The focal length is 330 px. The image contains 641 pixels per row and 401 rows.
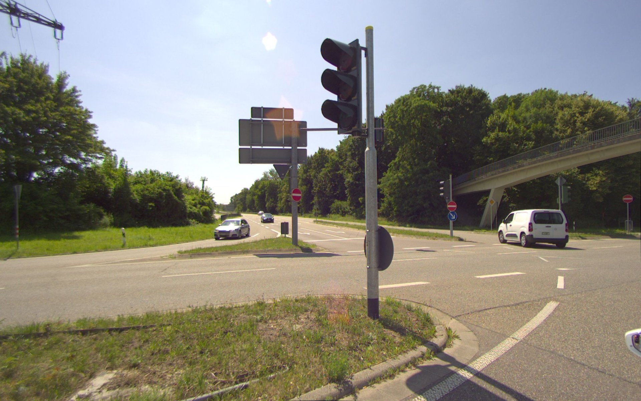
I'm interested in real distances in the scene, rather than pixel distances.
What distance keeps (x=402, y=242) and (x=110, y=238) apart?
16.8 metres

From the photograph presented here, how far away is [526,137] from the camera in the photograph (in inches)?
1670

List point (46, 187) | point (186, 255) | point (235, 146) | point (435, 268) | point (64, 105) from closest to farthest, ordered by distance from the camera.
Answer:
point (435, 268) → point (186, 255) → point (235, 146) → point (46, 187) → point (64, 105)

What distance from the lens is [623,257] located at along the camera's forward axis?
34.8 ft

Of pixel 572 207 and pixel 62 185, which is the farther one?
pixel 572 207

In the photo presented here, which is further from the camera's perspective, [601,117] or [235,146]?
[601,117]

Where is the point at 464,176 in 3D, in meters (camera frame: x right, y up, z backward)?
(20.25, 3.61, -47.15)

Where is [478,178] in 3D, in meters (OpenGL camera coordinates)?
(18.10, 2.71, -38.24)

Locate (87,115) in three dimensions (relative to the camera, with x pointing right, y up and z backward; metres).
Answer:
(-18.53, 6.60, -25.90)

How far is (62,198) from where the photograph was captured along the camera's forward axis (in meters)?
22.5

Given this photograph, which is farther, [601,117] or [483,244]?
[601,117]

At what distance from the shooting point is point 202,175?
41295 millimetres

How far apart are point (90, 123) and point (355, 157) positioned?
42692 mm

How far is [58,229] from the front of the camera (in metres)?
20.8

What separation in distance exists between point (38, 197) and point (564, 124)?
170ft

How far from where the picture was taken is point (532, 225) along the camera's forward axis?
1517cm

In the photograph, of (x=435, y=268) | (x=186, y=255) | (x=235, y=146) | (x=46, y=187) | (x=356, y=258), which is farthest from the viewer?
(x=46, y=187)

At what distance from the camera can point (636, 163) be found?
39.2 metres

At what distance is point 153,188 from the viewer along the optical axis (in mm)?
29505

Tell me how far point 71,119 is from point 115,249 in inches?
546

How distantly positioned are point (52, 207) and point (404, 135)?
125ft

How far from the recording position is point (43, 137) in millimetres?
20783

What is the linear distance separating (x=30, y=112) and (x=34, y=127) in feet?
5.07
